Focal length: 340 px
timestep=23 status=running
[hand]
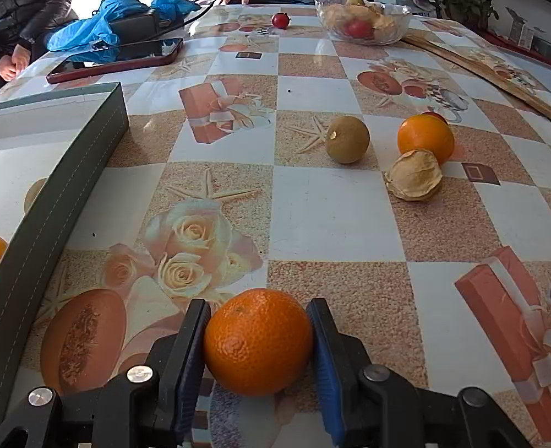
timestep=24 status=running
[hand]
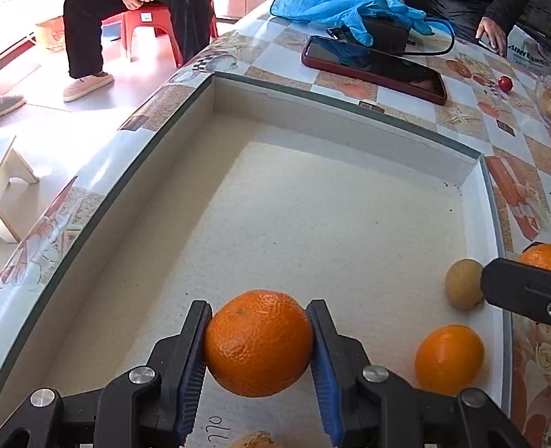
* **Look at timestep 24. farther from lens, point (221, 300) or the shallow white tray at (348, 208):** the shallow white tray at (348, 208)
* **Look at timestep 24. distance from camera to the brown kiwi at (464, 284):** 16 cm
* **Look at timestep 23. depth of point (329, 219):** 16 cm
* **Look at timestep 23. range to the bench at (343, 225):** 16 cm
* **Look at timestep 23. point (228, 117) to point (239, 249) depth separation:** 8 cm
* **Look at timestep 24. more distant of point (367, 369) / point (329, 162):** point (329, 162)
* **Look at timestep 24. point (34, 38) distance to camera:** 121 cm
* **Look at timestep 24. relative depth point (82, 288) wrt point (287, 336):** 5 cm
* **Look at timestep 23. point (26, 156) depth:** 20 cm
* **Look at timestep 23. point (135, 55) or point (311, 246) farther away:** point (135, 55)
